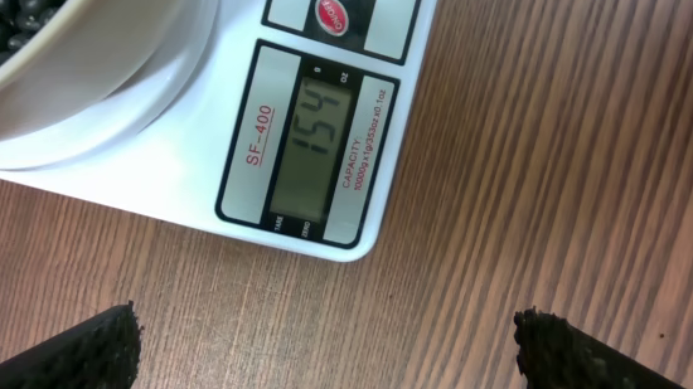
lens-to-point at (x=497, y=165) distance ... 174 millimeters
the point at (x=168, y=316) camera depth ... 174 millimeters
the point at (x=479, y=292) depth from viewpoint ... 177 millimeters
